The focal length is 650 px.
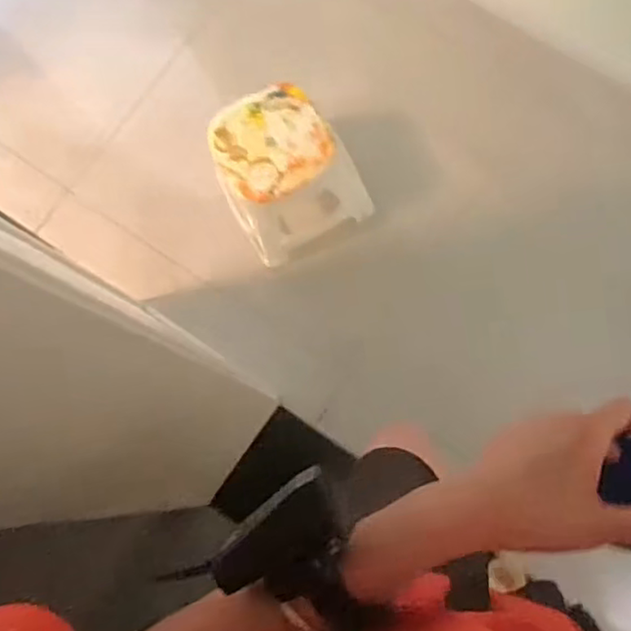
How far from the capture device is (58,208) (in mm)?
1703

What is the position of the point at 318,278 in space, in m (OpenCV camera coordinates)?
(0.016, -0.086, 1.621)

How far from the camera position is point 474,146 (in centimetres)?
199.0

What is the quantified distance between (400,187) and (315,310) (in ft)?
2.209

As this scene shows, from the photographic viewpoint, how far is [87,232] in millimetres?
1714

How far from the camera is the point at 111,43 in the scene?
2.097 metres

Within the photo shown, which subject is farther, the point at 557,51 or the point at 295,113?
the point at 557,51

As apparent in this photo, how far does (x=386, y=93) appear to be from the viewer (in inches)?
78.28

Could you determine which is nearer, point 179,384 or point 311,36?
point 179,384

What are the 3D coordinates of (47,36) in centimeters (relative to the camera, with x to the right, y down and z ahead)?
(-74.1, -78.5, 206.5)

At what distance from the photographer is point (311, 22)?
2.006 meters

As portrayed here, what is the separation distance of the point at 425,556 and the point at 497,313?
1.867 metres

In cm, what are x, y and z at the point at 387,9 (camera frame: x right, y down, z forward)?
(21.6, -85.8, 190.2)

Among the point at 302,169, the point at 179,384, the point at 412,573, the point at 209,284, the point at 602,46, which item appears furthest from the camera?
the point at 602,46

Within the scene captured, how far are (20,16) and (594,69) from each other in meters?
1.621

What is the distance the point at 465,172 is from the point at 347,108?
16.07 inches

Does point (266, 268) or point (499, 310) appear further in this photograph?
point (499, 310)

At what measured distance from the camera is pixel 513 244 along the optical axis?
2079mm

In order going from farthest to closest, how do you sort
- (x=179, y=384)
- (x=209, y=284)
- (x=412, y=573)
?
(x=209, y=284) > (x=179, y=384) > (x=412, y=573)

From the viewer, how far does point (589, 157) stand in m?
1.902

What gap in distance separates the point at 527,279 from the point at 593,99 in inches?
23.22

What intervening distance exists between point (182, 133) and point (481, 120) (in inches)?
36.17

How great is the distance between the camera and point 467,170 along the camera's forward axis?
2019 mm
